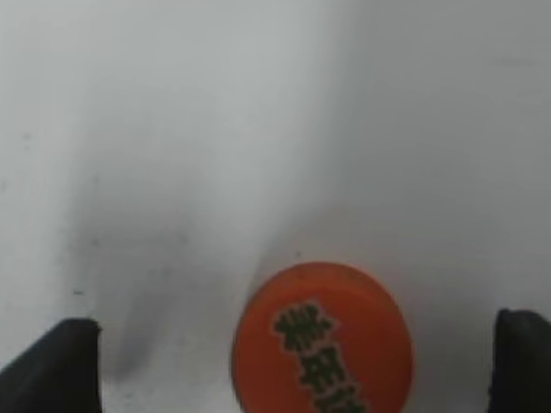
1. What depth would a depth sensor at the camera report for the table seen at <542, 66>?
~11.6 centimetres
2. How far apart, point to point, are the table seen at <542, 66> and the cap seen at <325, 356>?
~5.7 centimetres
3. Taking 20 centimetres as the threshold, is the cap seen at <325, 356> beyond it from the camera? Return a boolean.
False
4. For this image, determine the depth of the spot at <48, 352>.
~10.3 centimetres
5. What depth would a depth sensor at the camera report for the spot at <506, 403>?
~10.9 centimetres
6. Measure how far the spot at <201, 110> and the spot at <434, 75> are from each other.
~3.8 centimetres
7. Quick check: how far is the spot at <48, 352> from the spot at <383, 176>?
~5.8 centimetres
